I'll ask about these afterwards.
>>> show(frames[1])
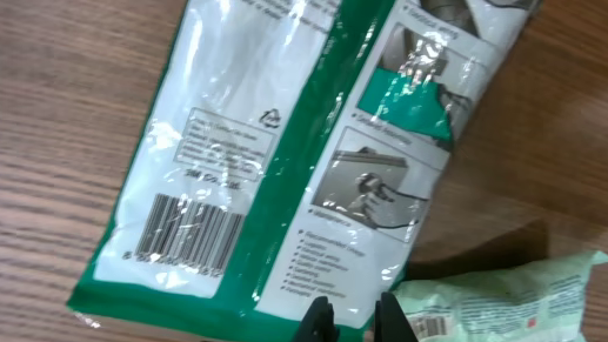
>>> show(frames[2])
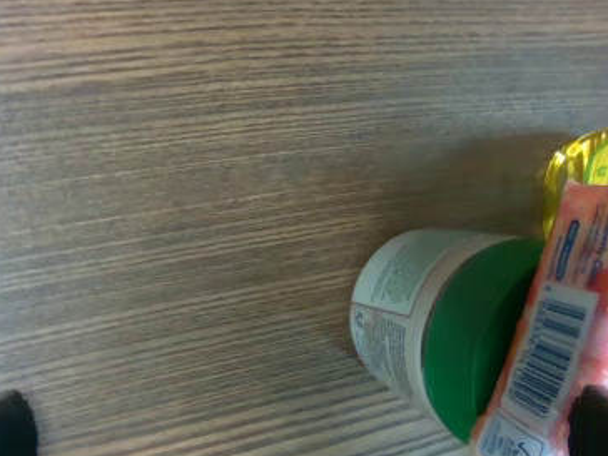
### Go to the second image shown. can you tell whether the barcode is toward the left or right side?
Right

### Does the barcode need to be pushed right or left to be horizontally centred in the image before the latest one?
Right

